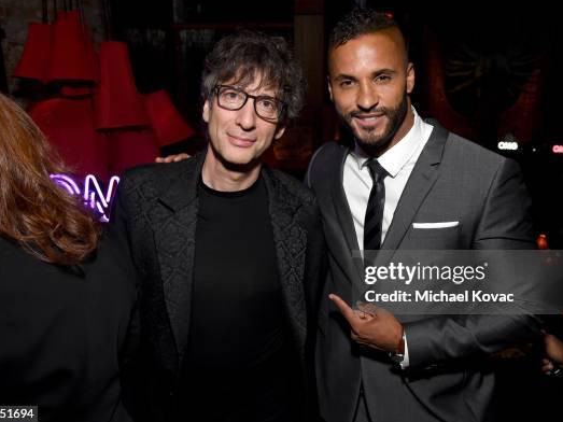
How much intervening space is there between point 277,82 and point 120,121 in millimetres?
1645

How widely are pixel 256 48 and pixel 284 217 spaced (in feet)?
2.53

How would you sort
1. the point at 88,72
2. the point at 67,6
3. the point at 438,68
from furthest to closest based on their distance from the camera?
the point at 438,68 > the point at 67,6 > the point at 88,72

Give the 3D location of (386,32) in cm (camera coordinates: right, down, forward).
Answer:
(45, -75, 178)

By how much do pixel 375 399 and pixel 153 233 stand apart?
3.75 ft

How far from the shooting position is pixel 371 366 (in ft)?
5.69

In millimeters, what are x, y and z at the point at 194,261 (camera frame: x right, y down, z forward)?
(-366, 210, 1793)

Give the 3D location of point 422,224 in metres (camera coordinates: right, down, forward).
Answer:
(0.54, 0.05, 1.62)

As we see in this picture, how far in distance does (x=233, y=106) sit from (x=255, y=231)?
0.56m

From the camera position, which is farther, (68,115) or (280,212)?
(68,115)

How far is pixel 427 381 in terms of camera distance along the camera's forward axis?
66.2 inches

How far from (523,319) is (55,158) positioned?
1.71 m

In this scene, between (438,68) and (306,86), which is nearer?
(306,86)

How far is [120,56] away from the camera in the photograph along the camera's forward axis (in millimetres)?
3083

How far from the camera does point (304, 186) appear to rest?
201cm

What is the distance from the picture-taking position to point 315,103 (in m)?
5.71

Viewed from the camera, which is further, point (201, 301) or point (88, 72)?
point (88, 72)

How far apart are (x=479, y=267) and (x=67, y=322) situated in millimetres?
1401

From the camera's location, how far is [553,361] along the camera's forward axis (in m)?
2.08

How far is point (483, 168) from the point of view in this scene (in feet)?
5.26

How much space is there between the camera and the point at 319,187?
206cm

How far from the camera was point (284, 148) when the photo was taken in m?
6.04

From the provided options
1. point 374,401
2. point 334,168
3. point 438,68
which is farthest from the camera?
point 438,68
